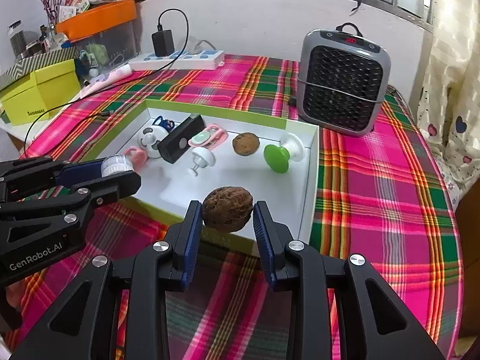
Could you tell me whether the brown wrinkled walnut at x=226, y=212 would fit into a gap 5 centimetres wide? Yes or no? yes
